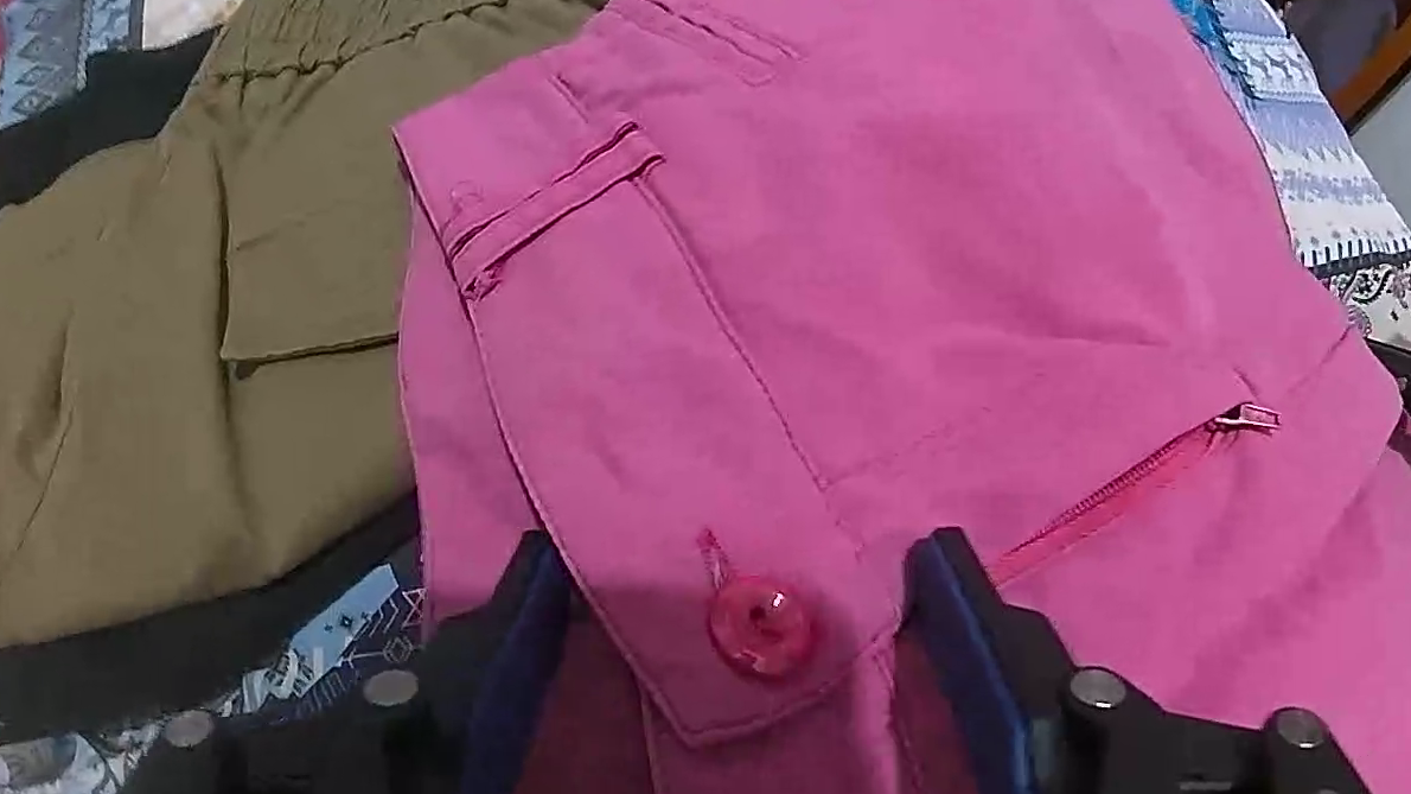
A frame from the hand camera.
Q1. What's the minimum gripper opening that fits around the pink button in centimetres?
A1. 1.5cm.

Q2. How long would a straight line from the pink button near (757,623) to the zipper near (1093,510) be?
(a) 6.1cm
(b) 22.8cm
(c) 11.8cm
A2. a

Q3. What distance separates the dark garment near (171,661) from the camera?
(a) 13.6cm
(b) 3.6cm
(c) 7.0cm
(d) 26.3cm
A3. a

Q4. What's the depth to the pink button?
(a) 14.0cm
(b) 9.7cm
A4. b

